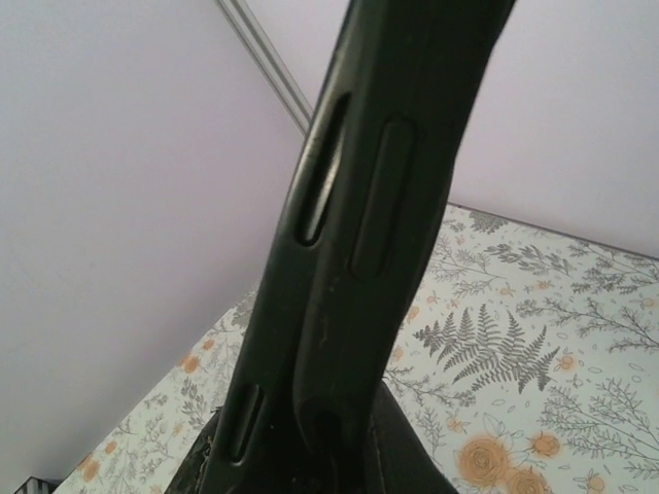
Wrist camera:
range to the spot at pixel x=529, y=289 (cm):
48.6
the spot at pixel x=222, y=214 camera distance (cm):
75.2
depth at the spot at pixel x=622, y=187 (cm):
40.8
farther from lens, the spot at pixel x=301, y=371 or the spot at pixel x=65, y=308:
spot at pixel x=65, y=308
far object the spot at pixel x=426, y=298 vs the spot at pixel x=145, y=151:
spot at pixel x=145, y=151
